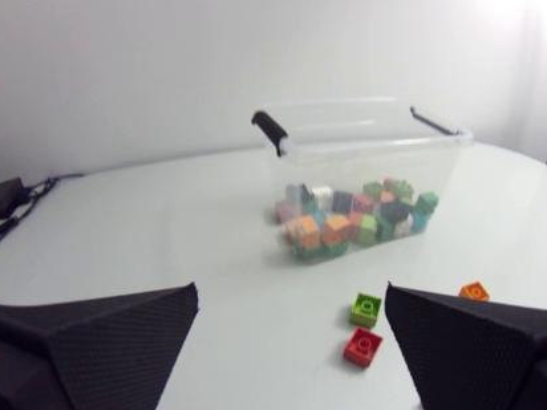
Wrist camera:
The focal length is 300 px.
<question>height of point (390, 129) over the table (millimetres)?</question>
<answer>125</answer>
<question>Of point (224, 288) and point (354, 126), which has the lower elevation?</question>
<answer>point (224, 288)</answer>
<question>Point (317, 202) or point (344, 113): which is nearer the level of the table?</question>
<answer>point (317, 202)</answer>
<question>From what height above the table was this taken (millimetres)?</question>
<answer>298</answer>
